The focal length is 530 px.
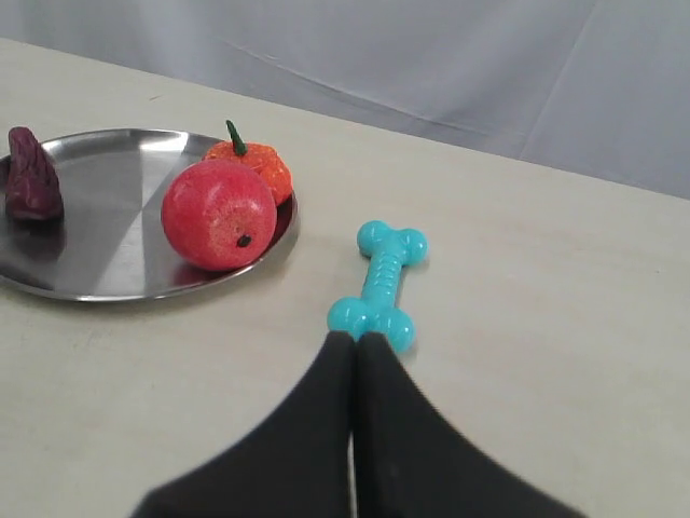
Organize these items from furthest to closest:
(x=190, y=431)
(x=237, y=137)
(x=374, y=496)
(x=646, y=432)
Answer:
(x=237, y=137)
(x=646, y=432)
(x=190, y=431)
(x=374, y=496)

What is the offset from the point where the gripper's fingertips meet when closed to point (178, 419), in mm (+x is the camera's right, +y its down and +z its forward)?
(-95, 69, 181)

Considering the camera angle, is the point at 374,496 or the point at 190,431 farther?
the point at 190,431

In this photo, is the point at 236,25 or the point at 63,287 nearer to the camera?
the point at 63,287

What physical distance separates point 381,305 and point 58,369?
0.202 m

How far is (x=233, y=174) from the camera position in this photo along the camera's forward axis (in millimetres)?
374

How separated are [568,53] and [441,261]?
645mm

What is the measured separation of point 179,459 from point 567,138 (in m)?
0.928

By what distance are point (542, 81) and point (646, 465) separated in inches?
30.98

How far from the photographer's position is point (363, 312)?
1.164 feet

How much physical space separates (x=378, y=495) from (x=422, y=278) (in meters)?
0.373

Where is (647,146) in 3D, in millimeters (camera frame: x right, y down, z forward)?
(534, -161, 946)

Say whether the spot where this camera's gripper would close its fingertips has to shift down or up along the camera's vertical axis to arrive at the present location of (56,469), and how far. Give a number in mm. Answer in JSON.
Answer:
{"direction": "down", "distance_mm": 83}

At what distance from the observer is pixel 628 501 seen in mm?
298

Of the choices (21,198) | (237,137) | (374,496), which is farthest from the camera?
(237,137)

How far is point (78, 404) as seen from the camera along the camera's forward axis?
0.300m

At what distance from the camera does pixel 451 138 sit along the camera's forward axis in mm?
1094

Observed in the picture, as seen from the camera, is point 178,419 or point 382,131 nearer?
point 178,419

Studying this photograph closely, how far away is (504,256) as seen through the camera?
18.79 inches

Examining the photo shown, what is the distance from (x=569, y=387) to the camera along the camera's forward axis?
1.180ft

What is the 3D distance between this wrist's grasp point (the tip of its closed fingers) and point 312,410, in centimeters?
4.0

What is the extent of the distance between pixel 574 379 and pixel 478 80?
759mm

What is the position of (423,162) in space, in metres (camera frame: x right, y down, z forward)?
(0.091, -0.086, 0.613)

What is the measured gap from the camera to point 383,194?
53.7 cm

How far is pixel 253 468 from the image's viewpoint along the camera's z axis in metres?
0.063

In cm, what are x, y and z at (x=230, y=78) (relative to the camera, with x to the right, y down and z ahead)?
(-23.8, -33.2, 111.3)

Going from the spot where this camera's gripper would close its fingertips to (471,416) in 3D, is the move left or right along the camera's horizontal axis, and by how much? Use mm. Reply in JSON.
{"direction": "right", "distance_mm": 77}
